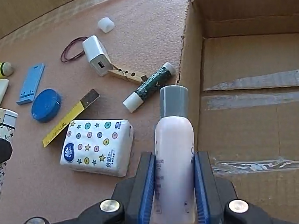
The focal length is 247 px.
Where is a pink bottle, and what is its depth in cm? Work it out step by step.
Pixel: (173, 158)
Edges: (155, 156), (194, 156)
Span in pixels = 194 - 155 = 39 px
Actual span ≈ 1.9 cm
Distance from the camera = focal length * actual span / span in pixels = 247 * 1.9 / 39 = 12.0 cm
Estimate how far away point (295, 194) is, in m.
0.179
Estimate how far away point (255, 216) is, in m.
0.071
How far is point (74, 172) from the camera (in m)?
0.257
